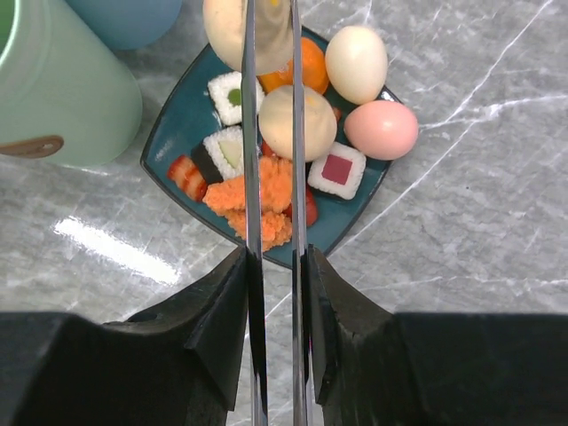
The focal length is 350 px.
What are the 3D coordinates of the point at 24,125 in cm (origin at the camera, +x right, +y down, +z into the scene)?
(-14.2, -4.6, 18.4)

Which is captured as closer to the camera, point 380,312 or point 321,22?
point 380,312

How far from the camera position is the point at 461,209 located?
332mm

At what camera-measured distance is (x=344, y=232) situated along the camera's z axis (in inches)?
11.83

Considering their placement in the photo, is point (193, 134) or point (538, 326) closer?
point (538, 326)

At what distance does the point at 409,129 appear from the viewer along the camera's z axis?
26.6 cm

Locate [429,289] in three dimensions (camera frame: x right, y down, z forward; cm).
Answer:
(13.2, 7.4, 32.8)

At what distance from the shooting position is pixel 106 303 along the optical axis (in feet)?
0.983

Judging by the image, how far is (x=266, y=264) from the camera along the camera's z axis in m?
0.313

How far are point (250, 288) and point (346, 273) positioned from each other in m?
0.199

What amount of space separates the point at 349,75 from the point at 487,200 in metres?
0.184

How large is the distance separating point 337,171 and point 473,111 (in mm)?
160

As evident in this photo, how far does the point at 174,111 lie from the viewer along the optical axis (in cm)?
28.5

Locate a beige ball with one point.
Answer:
[226, 27]

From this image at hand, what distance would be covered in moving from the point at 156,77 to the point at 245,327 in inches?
10.02

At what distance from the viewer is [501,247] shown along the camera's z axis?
336 mm

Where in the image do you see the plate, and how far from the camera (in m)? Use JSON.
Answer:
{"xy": [167, 133], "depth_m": 0.284}

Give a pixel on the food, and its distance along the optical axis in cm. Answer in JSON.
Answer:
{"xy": [266, 186], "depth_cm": 24.1}

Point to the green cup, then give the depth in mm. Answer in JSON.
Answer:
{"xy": [53, 88], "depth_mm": 183}

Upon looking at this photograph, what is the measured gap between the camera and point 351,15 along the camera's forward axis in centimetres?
32.1

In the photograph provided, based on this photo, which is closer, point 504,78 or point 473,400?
point 473,400
